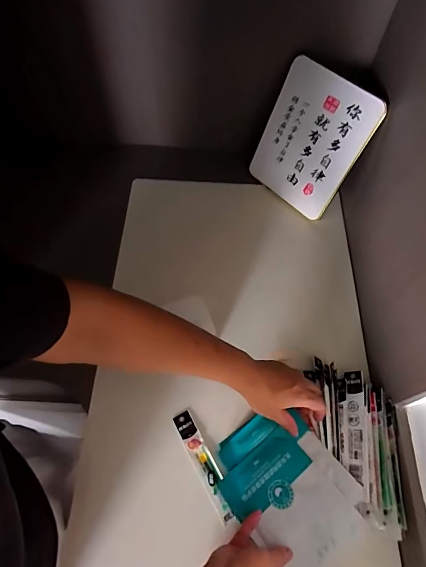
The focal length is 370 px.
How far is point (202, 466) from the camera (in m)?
0.53
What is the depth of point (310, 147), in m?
0.69
